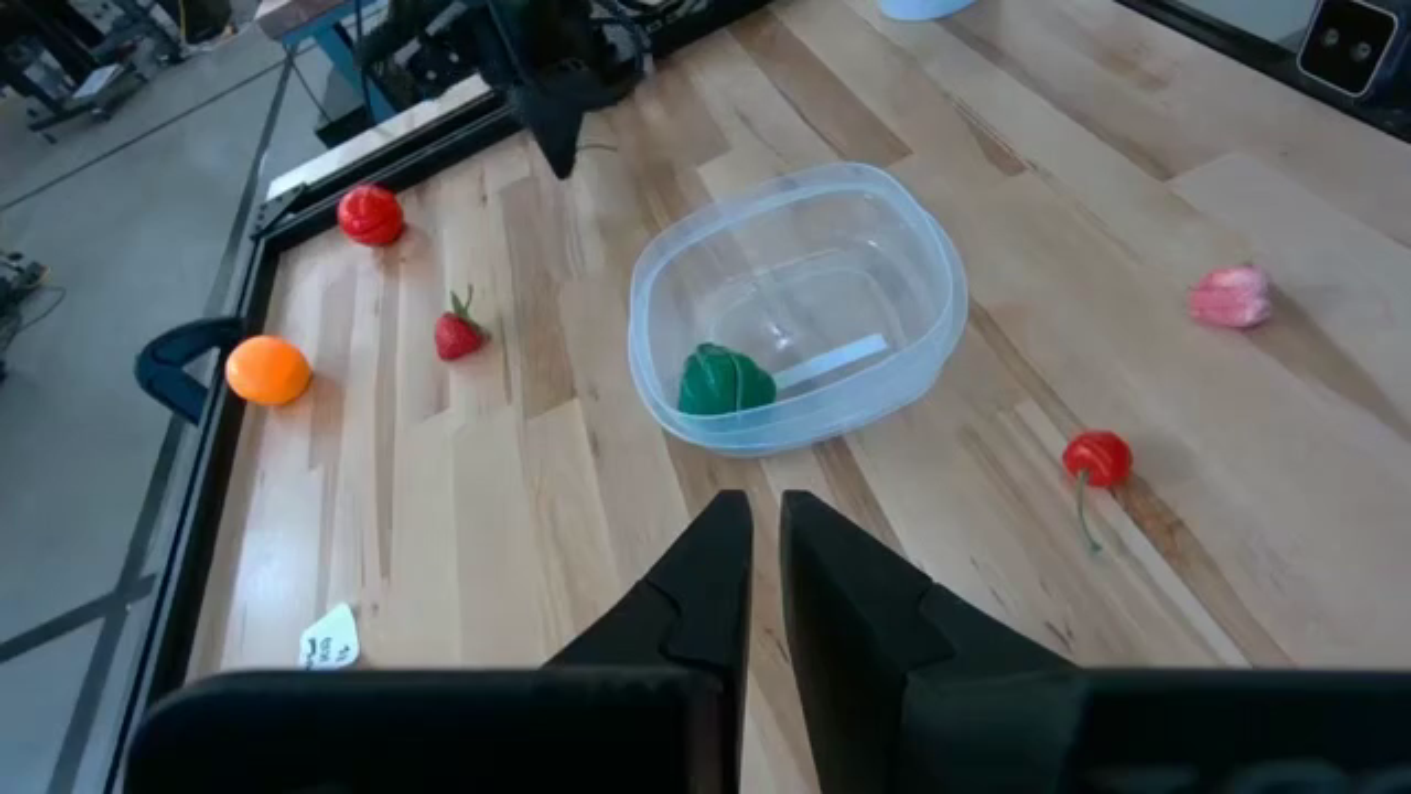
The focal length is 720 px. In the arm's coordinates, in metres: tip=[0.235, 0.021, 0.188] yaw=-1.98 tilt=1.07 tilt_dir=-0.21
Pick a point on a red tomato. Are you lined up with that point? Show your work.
Red tomato: at (1099, 453)
Going straight down, the gripper lands at: (934, 791)
Error right in the picture ≈ 0.091 m
Error up in the picture ≈ 0.115 m
Picture right, in the arm's axes = (cos(yaw), sin(yaw)) = (cos(-1.98), sin(-1.98)) = (-0.398, -0.917)
Picture up, in the arm's axes = (-sin(yaw), cos(yaw)) = (0.917, -0.398)
Move = error right × picture right + error up × picture up = 0.091 × (-0.398, -0.917) + 0.115 × (0.917, -0.398) = (0.069, -0.129) m
Goal = tip + move = (0.235, 0.021) + (0.069, -0.129) = (0.304, -0.108) m
Length of the move = √(0.069² + (-0.129)²) = 0.146 m
Lined up (within 0.02 m)? 0.146 ≥ 0.02, so no
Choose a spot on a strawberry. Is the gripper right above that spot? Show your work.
Strawberry: at (464, 334)
Going straight down, the gripper lands at: (934, 791)
Error right in the picture ≈ -0.256 m
Error up in the picture ≈ 0.294 m
Picture right, in the arm's axes = (cos(yaw), sin(yaw)) = (cos(-1.98), sin(-1.98)) = (-0.398, -0.917)
Picture up, in the arm's axes = (-sin(yaw), cos(yaw)) = (0.917, -0.398)
Move = error right × picture right + error up × picture up = -0.256 × (-0.398, -0.917) + 0.294 × (0.917, -0.398) = (0.371, 0.118) m
Goal = tip + move = (0.235, 0.021) + (0.371, 0.118) = (0.606, 0.139) m
Length of the move = √(0.371² + 0.118²) = 0.389 m
Lined up (within 0.02 m)? 0.389 ≥ 0.02, so no
